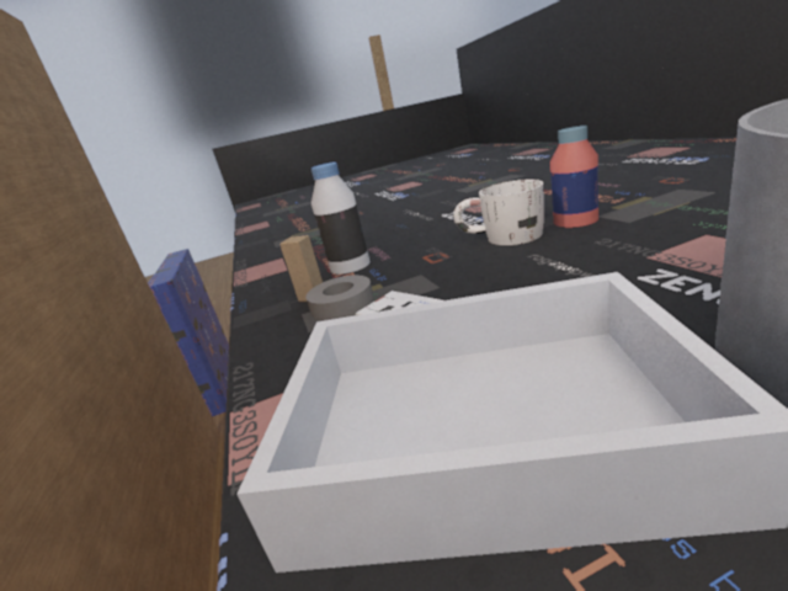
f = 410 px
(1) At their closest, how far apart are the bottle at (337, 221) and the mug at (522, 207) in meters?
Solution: 0.11 metres
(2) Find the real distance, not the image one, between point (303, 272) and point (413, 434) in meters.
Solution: 0.26 metres
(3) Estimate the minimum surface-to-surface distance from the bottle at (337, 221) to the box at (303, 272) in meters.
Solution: 0.06 metres
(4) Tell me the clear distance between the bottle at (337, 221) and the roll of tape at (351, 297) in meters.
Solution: 0.07 metres
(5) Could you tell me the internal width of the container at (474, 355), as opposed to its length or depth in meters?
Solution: 0.12 metres
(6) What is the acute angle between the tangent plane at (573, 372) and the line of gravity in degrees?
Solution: 90°
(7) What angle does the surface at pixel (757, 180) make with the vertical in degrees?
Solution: 0°
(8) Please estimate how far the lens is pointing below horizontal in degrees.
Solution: 23°
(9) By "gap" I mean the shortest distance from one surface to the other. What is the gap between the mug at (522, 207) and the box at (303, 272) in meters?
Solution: 0.18 metres
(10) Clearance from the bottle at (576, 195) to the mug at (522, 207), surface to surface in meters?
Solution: 0.02 metres
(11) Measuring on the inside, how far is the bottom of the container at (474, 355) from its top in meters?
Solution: 0.04 metres
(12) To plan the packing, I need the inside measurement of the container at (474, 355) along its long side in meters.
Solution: 0.18 metres
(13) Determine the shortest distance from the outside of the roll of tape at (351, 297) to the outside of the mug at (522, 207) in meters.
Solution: 0.15 metres
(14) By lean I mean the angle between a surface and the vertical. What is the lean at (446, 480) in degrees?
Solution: 0°
